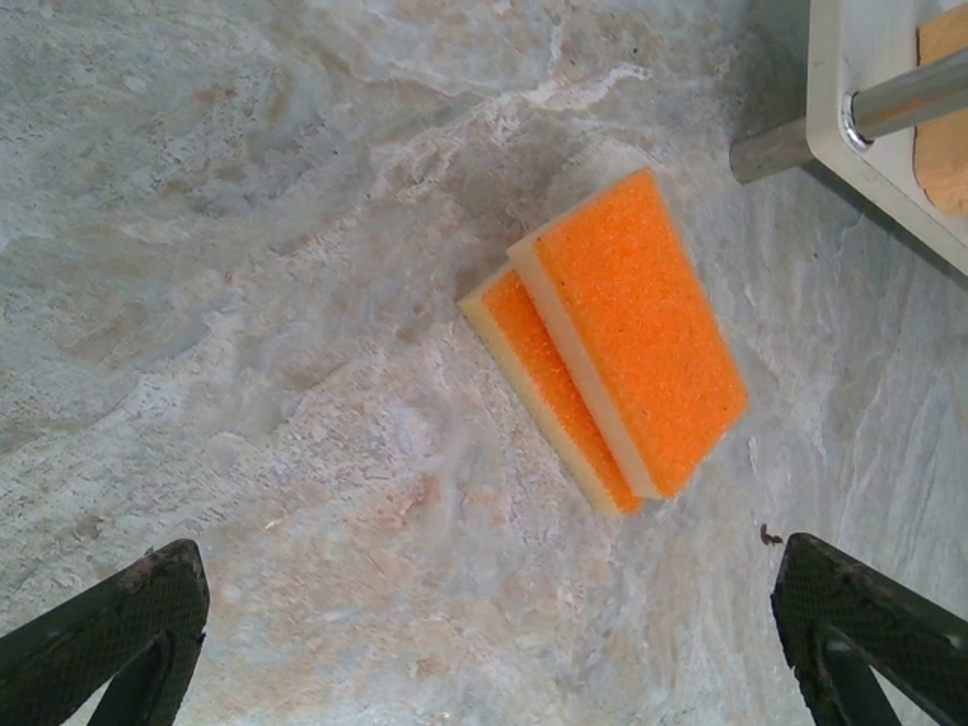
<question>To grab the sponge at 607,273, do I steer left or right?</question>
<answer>That's right.</answer>
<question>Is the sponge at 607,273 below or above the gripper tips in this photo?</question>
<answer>The sponge at 607,273 appears above the gripper tips in the photo.</answer>
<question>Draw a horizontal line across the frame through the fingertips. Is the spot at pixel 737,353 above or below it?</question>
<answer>The spot at pixel 737,353 appears above the fingertips in the frame.</answer>
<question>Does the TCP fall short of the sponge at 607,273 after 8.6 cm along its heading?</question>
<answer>Yes</answer>
